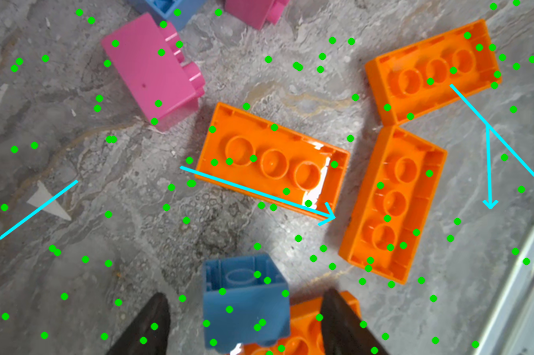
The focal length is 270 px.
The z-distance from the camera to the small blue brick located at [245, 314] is 9.7 centimetres.
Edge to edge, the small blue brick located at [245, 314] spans 3.1 centimetres.
